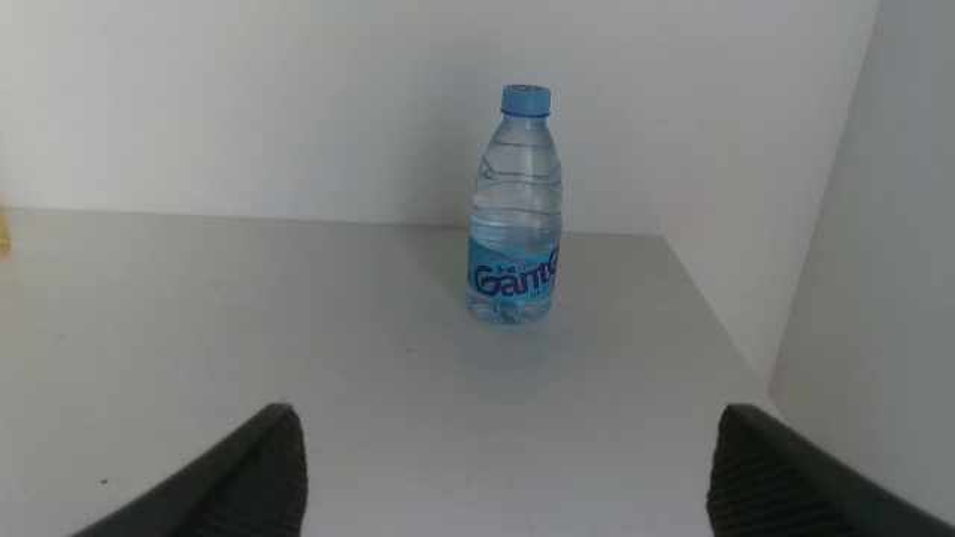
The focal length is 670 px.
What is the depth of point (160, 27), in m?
0.57
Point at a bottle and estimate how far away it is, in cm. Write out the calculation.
Pixel: (515, 214)
Endpoints: (509, 324), (524, 86)
Apparent span = sqrt((524 - 509)^2 + (324 - 86)^2) = 238 px
Real span ≈ 17.0 cm
Distance = focal length * real span / apparent span = 670 * 17.0 / 238 = 47.9 cm
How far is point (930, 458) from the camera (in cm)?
52.0
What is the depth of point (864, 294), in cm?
61.0
